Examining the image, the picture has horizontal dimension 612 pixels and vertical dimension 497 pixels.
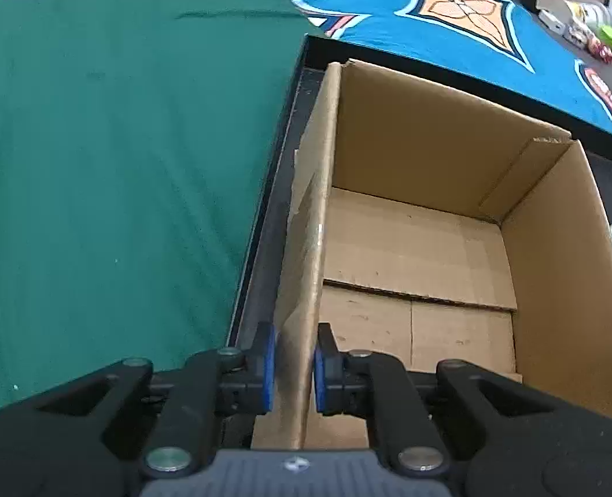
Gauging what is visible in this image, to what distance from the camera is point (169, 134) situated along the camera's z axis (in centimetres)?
26.9

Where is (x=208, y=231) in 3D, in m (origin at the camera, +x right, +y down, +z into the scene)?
(-0.054, -0.009, 0.237)

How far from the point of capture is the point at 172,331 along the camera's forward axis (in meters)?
0.204

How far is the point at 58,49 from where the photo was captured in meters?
0.298

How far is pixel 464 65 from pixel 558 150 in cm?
23.1

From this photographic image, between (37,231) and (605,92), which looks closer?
(37,231)

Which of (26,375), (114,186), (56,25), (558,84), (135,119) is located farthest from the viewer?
(558,84)

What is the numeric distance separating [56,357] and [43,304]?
0.103ft

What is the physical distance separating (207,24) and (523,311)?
13.32 inches

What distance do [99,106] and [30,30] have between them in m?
0.154

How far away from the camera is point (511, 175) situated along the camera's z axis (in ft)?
0.697

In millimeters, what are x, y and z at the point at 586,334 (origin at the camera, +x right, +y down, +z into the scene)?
(125, 39, 160)

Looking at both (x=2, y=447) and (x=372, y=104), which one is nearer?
(x=2, y=447)

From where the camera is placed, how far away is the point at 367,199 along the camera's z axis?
0.775ft

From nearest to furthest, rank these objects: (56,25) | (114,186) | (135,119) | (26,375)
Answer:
1. (26,375)
2. (114,186)
3. (135,119)
4. (56,25)

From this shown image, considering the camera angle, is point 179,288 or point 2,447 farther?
point 179,288

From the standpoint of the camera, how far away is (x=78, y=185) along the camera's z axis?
238 mm

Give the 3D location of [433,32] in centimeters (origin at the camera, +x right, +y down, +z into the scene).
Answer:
(13.7, -22.7, 40.1)

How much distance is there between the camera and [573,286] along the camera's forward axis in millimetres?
175

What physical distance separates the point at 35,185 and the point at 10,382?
0.126 meters

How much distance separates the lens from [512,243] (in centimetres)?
23.0

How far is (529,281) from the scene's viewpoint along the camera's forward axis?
0.208 metres

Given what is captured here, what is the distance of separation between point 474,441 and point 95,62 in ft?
1.167
